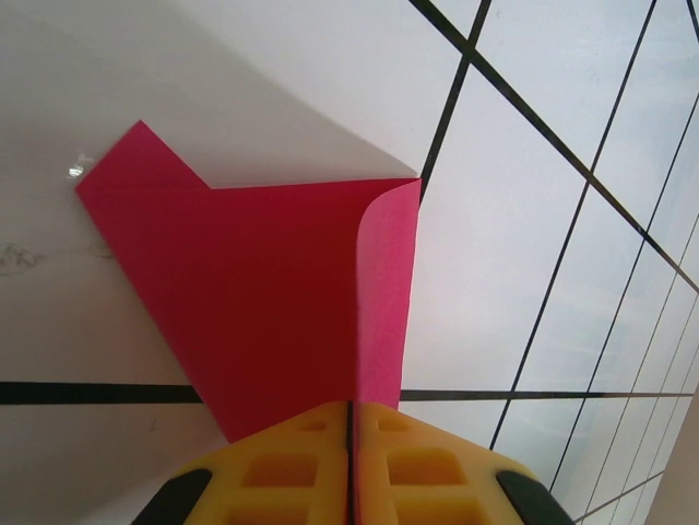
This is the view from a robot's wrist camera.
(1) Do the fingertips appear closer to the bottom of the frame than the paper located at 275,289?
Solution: yes
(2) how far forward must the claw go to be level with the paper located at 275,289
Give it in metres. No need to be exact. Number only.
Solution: 0.01
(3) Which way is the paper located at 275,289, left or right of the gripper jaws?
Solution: left
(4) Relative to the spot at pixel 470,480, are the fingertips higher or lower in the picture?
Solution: higher
